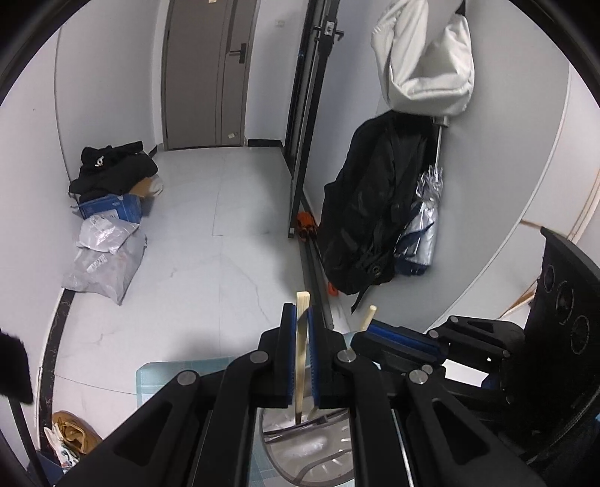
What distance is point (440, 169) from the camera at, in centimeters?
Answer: Maybe 37.2 cm.
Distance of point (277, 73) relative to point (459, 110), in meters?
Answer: Just about 2.086 m.
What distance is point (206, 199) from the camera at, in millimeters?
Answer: I'd say 1353 mm.
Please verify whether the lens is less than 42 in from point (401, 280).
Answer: yes
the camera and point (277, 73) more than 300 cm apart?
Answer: no
